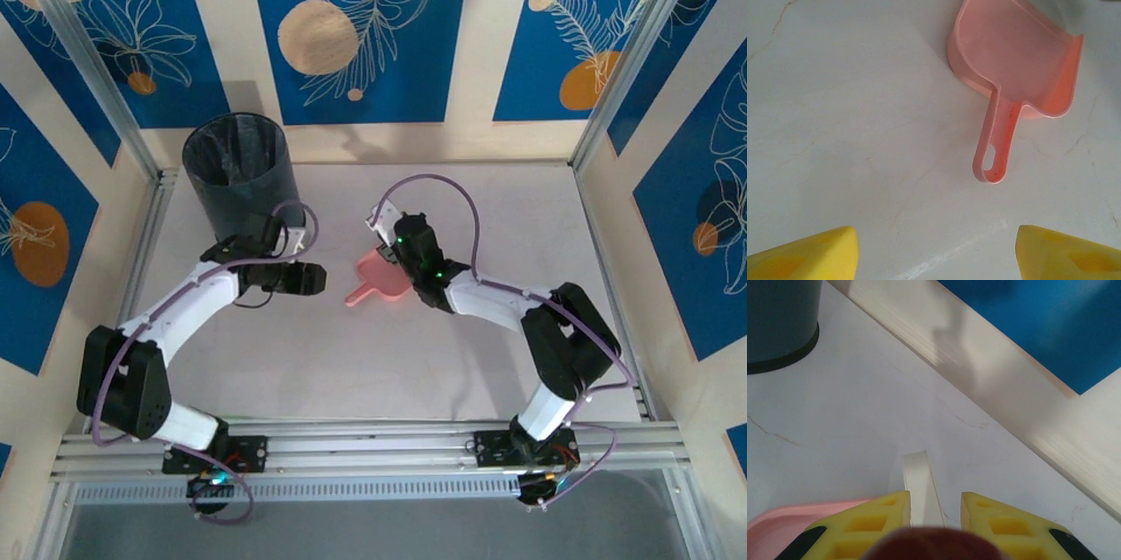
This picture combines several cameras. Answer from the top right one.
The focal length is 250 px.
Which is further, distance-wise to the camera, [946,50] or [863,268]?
[946,50]

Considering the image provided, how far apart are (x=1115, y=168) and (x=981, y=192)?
0.617ft

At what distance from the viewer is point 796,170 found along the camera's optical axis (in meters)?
0.18

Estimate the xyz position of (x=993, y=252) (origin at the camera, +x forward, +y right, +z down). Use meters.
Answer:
(0.236, 0.056, 0.106)

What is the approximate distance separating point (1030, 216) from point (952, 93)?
0.15m

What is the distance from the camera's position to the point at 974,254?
0.23 m

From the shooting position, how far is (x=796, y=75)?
18.5 centimetres

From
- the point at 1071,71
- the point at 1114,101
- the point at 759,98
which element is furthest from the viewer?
the point at 1114,101

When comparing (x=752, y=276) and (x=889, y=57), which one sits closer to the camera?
(x=752, y=276)

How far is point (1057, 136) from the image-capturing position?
273mm

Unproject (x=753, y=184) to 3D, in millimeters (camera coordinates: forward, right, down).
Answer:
(171, -124, 31)

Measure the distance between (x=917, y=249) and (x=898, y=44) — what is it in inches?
6.85

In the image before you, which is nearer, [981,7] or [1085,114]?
[981,7]

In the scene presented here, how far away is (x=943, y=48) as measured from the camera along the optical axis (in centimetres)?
23.0

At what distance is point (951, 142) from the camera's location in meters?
0.23

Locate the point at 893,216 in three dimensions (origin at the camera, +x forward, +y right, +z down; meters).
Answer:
(0.205, -0.033, 0.062)

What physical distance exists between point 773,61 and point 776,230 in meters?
0.12

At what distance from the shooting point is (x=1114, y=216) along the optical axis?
29.8 cm

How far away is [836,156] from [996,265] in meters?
0.17

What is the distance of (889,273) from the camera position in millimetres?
200

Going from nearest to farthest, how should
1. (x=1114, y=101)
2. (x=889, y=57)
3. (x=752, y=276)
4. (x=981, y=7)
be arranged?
(x=752, y=276)
(x=889, y=57)
(x=981, y=7)
(x=1114, y=101)

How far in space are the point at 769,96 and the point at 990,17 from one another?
207 millimetres

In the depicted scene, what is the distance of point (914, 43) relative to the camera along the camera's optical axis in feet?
0.72
